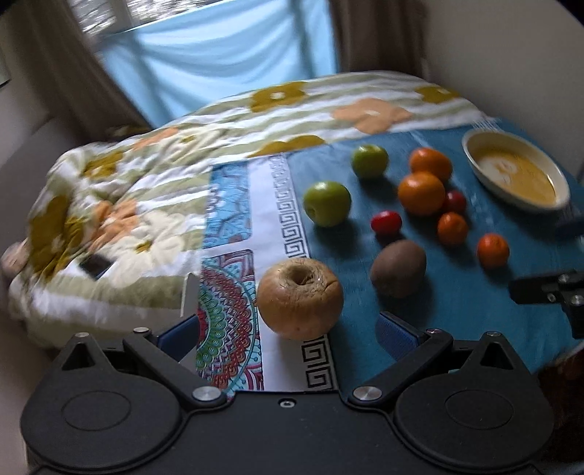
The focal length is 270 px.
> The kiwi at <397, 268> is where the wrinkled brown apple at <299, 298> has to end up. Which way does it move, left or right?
right
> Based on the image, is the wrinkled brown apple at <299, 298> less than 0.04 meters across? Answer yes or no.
No
